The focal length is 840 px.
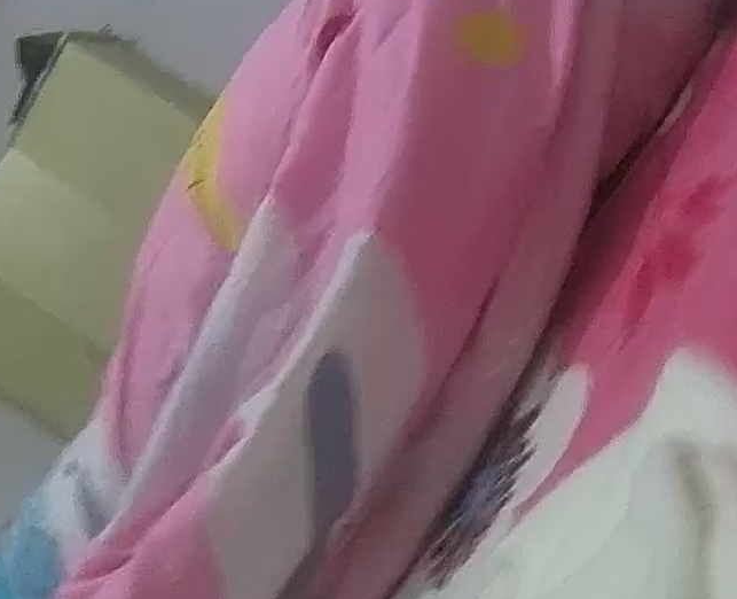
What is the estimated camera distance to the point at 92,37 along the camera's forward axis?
236.3cm

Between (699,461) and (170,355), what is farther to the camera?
(170,355)

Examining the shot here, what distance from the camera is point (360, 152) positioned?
62.1 centimetres

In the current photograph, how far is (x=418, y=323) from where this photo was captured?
1.851 ft

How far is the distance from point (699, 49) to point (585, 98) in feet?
0.541

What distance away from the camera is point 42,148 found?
2294 mm

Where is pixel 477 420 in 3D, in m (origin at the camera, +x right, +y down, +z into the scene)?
(0.076, 0.084, 0.592)

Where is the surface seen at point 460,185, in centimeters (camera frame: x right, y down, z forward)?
(6.0, -7.7, 57.3)

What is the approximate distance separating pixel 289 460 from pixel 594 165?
0.303m

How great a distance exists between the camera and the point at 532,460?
0.518 m

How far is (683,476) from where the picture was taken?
24.5cm

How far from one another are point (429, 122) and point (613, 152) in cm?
17.4

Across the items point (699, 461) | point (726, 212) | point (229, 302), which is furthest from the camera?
point (229, 302)

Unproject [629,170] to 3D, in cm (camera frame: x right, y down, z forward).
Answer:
(20.9, -10.9, 67.5)

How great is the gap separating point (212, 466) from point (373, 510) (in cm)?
12.1

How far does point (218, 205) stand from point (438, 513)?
30.9cm

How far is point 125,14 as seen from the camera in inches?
102.53

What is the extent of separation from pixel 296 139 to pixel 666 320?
328 mm

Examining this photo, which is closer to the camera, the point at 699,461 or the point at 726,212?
the point at 699,461

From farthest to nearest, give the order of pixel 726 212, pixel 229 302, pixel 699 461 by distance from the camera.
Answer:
1. pixel 229 302
2. pixel 726 212
3. pixel 699 461

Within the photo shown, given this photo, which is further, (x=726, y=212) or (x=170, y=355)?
(x=170, y=355)

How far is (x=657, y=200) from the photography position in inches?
23.34

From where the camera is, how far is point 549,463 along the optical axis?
491mm
